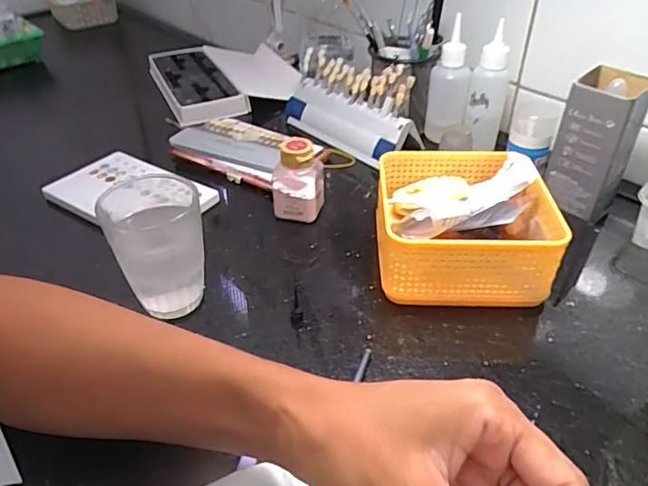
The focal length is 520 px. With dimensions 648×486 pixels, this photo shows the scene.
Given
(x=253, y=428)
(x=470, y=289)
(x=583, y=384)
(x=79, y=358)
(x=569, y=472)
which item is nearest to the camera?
(x=569, y=472)

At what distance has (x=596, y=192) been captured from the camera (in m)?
0.47

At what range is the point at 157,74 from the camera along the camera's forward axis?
0.75 meters

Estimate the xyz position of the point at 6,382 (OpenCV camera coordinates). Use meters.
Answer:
(-0.170, 0.075, 0.276)

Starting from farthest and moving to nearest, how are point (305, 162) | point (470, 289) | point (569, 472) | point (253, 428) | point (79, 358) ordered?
point (305, 162), point (470, 289), point (79, 358), point (253, 428), point (569, 472)

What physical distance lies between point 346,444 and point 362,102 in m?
0.45

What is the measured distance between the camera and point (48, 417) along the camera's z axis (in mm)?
281

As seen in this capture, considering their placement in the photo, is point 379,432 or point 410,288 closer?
point 379,432

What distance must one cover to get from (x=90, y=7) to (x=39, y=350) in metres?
1.18

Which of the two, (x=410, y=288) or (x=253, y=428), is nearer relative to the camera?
(x=253, y=428)

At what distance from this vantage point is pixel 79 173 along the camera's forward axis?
53.0 centimetres

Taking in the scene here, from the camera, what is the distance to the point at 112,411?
0.27 meters

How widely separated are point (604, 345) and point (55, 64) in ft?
4.14

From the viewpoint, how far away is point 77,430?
0.28 m

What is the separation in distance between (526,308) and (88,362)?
0.31m

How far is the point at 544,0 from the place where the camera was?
27.76 inches

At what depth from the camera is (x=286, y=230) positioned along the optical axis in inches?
19.25

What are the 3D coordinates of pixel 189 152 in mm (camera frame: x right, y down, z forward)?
(-147, -98, 562)

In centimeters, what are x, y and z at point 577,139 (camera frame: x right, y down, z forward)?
(22.7, -9.3, 46.1)

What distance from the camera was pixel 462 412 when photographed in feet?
0.69

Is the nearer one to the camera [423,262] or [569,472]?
[569,472]

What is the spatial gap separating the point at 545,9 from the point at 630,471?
63.8 centimetres

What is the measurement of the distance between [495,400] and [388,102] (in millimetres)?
411
